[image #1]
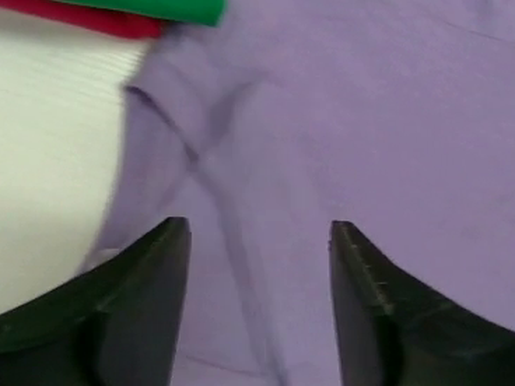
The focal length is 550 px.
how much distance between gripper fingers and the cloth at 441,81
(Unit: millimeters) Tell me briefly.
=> About 229 mm straight-line.
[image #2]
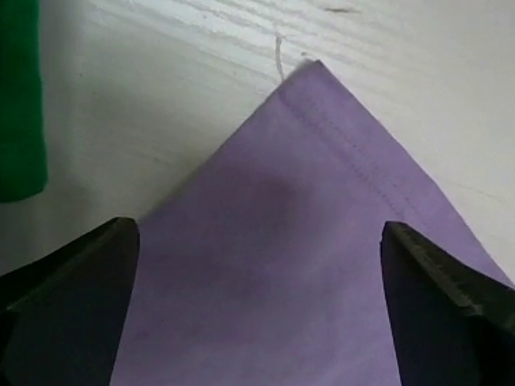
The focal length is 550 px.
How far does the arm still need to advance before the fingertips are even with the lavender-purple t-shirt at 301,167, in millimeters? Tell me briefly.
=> About 47 mm, forward only.
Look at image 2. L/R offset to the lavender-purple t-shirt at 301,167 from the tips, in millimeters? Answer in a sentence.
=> It's 14 mm right.
